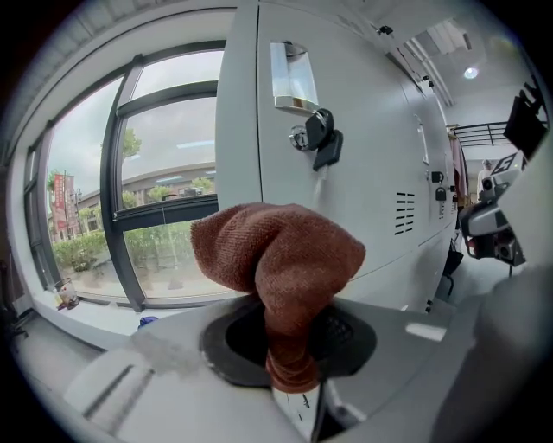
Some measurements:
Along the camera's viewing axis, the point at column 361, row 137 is 108 millimetres out.
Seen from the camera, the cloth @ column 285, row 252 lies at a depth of 65 millimetres.
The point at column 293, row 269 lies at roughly 66 millimetres from the camera.
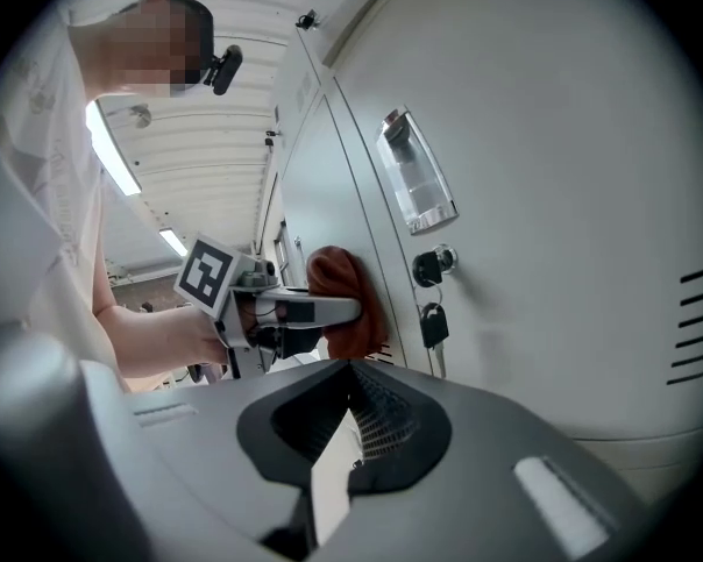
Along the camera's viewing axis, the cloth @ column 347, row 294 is 177 millimetres out.
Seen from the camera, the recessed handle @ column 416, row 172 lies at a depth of 116 millimetres.
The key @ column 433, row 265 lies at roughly 104 millimetres from the camera.
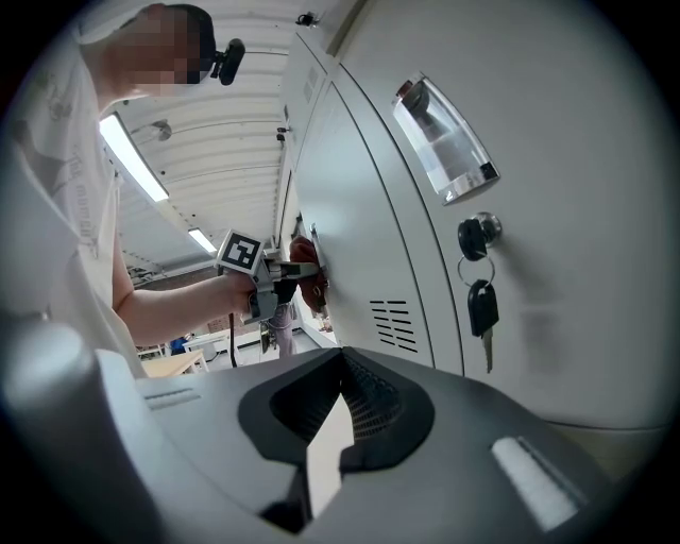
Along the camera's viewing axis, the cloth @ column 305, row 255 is 329 millimetres out.
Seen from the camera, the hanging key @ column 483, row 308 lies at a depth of 61 millimetres.
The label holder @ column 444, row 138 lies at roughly 79 millimetres from the camera.
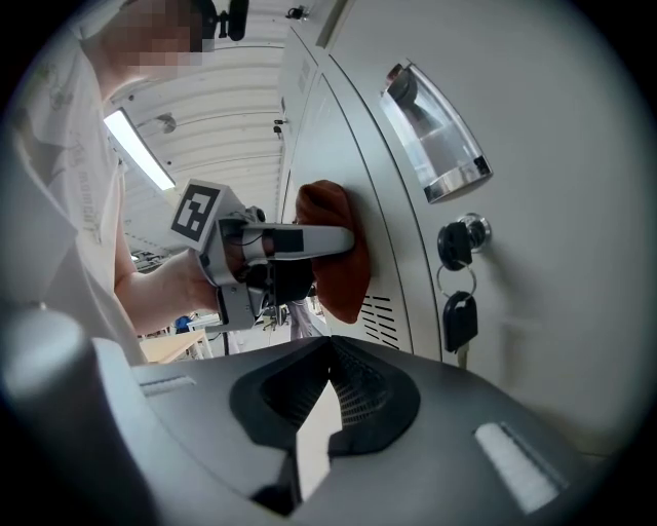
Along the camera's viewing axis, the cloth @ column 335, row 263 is 154 millimetres out.
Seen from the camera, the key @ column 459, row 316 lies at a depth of 54 millimetres.
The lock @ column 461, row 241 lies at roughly 57 millimetres from the camera.
